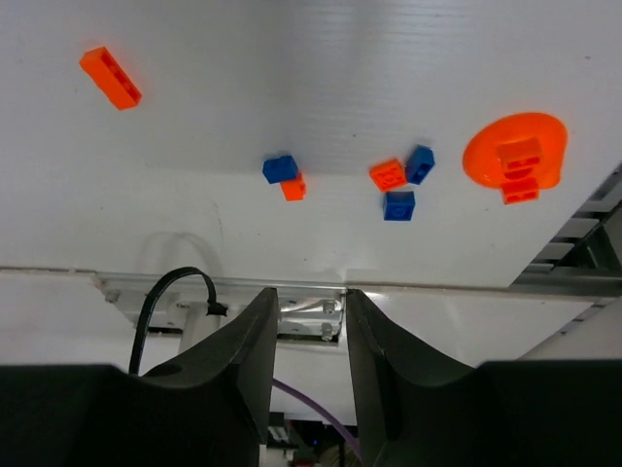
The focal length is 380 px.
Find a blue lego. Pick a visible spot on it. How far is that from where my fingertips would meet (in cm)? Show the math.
Where the fingertips would meet: at (310, 294), depth ≈ 14.9 cm
Blue lego: at (398, 205), depth ≈ 21.1 cm
Forward = object depth − fingertip depth = 21.1 − 14.9 = 6.2 cm
Right of the fingertips ≈ 4.7 cm
Down from the fingertips ≈ -4.0 cm
Distance = √(forward² + right² + down²) = √(6.2² + 4.7² + (-4.0)²) = 8.7 cm
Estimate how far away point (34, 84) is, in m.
0.166
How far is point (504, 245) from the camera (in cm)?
25.4
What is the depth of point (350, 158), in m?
0.195
